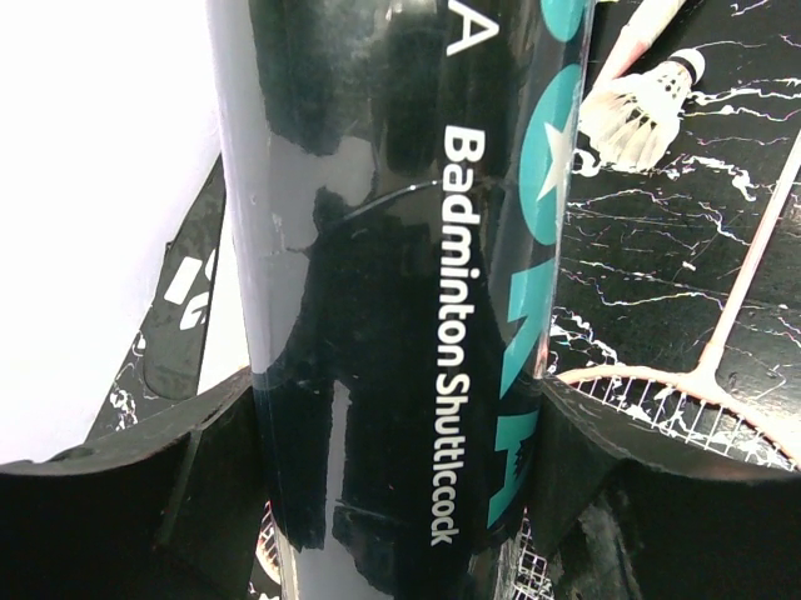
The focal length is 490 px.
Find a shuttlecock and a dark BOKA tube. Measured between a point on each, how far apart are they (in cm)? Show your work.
Shuttlecock: pixel (630, 115), depth ≈ 34.2 cm
Dark BOKA tube: pixel (398, 131), depth ≈ 7.3 cm
Offset in the image plane ≈ 19.4 cm
Depth offset = 34.2 - 7.3 = 26.9 cm
Straight-line distance = sqrt(offset in the image plane^2 + depth offset^2) = sqrt(19.4^2 + 26.9^2) = 33.2 cm
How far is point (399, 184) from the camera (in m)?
0.076
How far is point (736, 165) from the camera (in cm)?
31.2
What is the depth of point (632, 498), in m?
0.071
